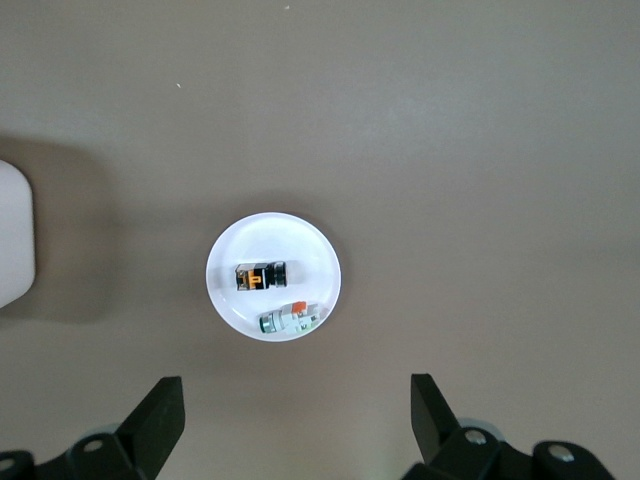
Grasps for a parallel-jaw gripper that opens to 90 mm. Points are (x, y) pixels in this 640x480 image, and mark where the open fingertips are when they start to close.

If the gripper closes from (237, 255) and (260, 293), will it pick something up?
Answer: Yes

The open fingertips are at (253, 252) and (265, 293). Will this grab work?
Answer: Yes

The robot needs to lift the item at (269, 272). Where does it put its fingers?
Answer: [[261, 296], [265, 248]]

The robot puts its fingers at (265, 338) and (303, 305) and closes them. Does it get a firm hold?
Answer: No

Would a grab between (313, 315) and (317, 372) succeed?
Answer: No

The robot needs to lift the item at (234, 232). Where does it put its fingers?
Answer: [[277, 297], [290, 345]]

